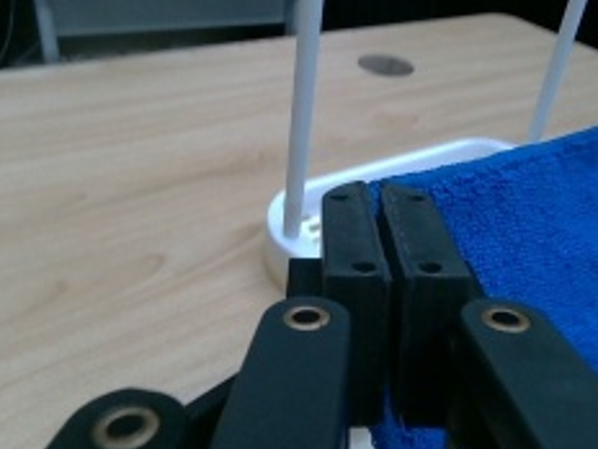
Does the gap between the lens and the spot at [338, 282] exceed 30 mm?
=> Yep.
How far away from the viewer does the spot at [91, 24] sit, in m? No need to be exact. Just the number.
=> 1.52
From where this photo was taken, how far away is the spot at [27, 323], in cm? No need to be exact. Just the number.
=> 22
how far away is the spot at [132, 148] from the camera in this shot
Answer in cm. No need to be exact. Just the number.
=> 34
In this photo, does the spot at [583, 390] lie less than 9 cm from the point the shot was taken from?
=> Yep.
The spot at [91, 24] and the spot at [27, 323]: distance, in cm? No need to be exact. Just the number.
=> 150
